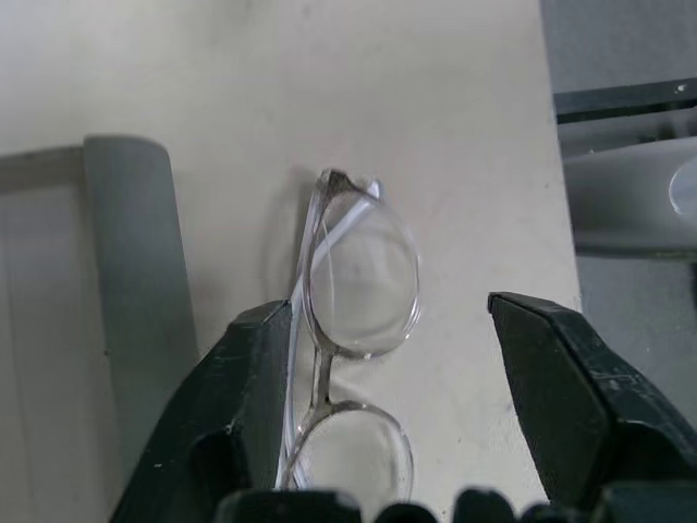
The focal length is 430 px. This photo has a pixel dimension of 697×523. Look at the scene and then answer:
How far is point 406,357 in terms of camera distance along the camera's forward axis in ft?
0.48

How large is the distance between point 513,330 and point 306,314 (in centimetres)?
7.0

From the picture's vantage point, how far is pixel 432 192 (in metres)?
0.15

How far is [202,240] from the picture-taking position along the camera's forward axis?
14.4 centimetres

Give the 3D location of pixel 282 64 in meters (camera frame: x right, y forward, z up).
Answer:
(-0.024, 0.155, 0.073)

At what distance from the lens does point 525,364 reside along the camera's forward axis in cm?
8.7

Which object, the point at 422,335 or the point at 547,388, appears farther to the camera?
the point at 422,335

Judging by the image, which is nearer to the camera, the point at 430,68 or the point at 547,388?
the point at 547,388

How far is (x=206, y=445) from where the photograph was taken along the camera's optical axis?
60mm

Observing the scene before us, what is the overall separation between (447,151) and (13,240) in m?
0.15

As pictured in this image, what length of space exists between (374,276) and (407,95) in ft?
0.22

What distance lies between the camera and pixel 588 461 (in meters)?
0.07

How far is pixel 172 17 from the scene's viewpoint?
0.503 ft

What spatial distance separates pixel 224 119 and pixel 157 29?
0.04 meters

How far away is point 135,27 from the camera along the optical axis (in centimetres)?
15.1

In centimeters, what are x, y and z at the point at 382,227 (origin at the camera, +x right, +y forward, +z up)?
(1.2, 15.1, 1.3)
